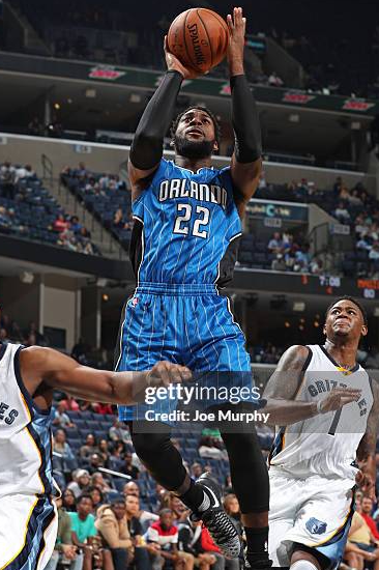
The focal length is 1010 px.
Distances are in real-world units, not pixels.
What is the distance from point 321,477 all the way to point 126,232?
2222cm

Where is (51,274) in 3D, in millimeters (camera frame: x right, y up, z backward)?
(-3900, 307, -28521)

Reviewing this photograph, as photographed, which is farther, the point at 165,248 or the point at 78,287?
the point at 78,287

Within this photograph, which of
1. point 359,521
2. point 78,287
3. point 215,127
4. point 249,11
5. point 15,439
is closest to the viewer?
point 15,439

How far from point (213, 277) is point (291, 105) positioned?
97.8 ft

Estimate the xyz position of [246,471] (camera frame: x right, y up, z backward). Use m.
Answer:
(0.29, -0.95, -5.18)

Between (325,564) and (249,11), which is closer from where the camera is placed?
(325,564)

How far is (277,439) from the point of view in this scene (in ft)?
21.2

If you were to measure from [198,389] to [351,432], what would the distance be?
149 centimetres

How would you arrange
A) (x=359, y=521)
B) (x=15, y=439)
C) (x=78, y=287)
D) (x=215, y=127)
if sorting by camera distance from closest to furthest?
(x=15, y=439) → (x=215, y=127) → (x=359, y=521) → (x=78, y=287)

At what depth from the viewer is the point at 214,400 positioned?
17.2 feet

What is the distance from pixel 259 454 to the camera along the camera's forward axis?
5201mm

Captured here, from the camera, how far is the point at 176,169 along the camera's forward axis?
566 cm

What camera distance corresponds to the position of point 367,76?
37.1 metres

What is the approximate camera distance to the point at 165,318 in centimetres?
533

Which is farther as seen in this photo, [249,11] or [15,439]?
[249,11]

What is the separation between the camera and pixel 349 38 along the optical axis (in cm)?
3935

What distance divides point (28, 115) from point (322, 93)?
9.96 m

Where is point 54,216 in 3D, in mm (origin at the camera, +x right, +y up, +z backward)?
(-3570, 1819, -26728)

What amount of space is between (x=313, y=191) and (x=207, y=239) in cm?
2811

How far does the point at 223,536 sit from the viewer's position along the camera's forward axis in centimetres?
562

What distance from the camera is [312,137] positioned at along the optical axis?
37446 mm

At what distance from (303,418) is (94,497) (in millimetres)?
6839
